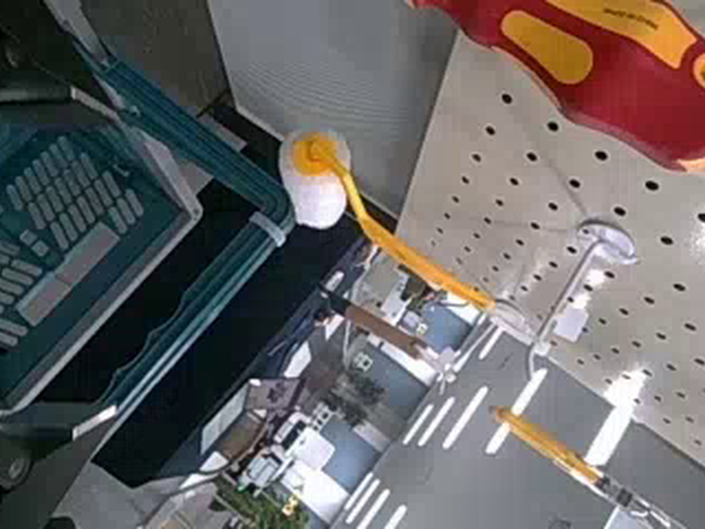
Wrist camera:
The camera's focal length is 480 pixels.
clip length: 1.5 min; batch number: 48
Query: For the point at 584,25 and the point at 192,305, whose distance to the camera is larger?
Result: the point at 192,305
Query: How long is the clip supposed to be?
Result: The clip length is given as 1.5 minutes.
Query: What's the z-distance of the point at 408,122 from the camera?
Result: about 384 mm
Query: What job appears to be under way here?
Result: Possibly handling or hanging up tools
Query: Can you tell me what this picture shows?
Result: A tilted view of a workspace with a white perforated board, a yellow-handled tool with a fluffy white roller head, a teal basket-like container, a red and yellow object at the top, and a cluttered room in the background.
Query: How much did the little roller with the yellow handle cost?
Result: Can't tell from the photo
Query: Determine whether the point at 307,307 or the crate at 49,232 is closer to the camera.
Result: the crate at 49,232
